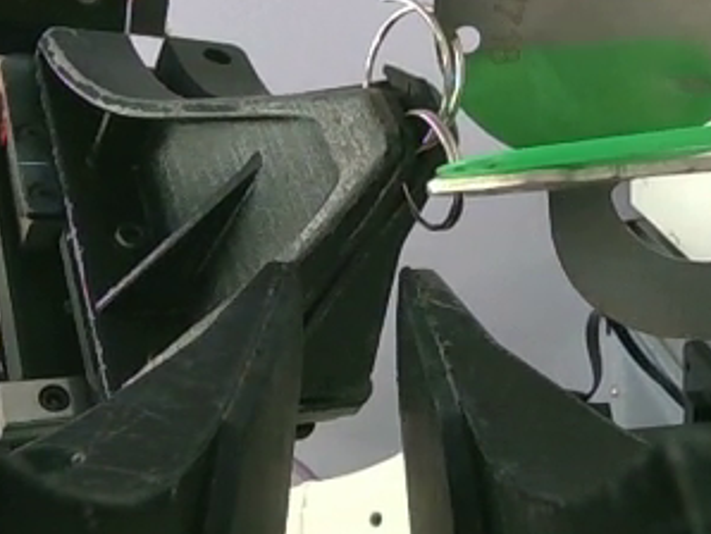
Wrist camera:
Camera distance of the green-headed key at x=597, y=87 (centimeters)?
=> Around 14.8 cm.
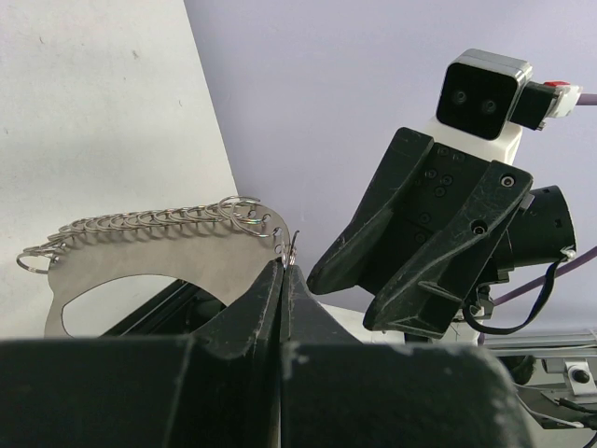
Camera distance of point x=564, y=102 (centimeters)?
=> Around 20.1 cm.
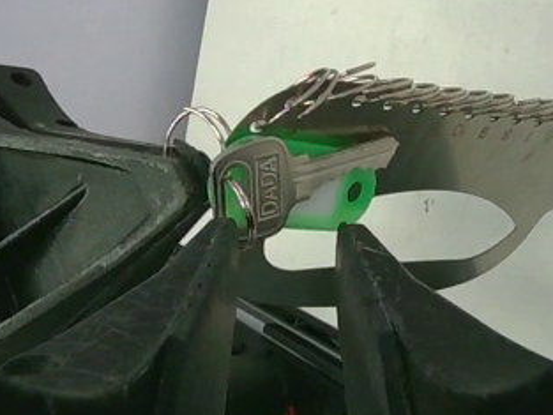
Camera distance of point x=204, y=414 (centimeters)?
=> Around 9.9 cm.
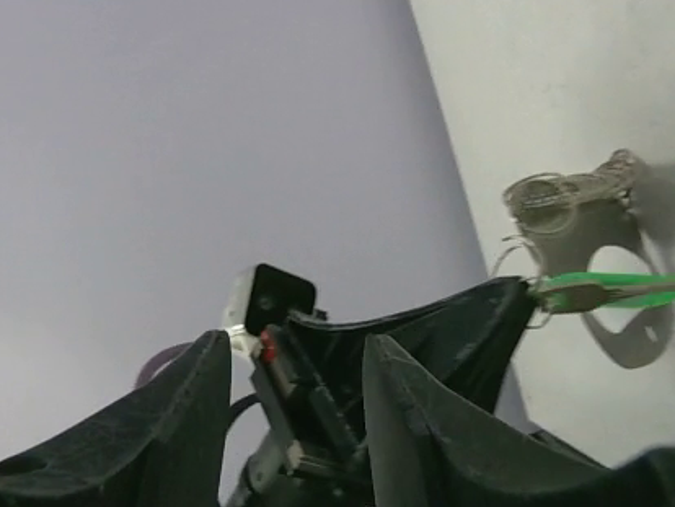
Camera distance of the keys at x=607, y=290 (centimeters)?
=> Around 21.5 cm.
